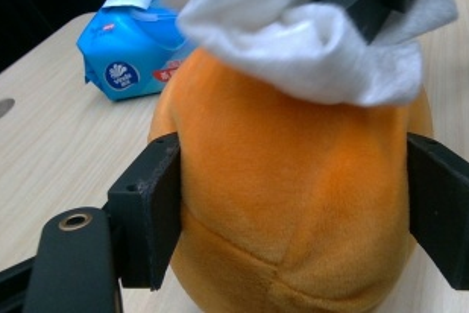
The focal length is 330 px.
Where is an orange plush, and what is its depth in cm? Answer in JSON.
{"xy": [295, 245], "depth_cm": 7.4}
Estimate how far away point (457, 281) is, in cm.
7.1
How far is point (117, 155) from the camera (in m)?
0.28
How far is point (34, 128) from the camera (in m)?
0.34
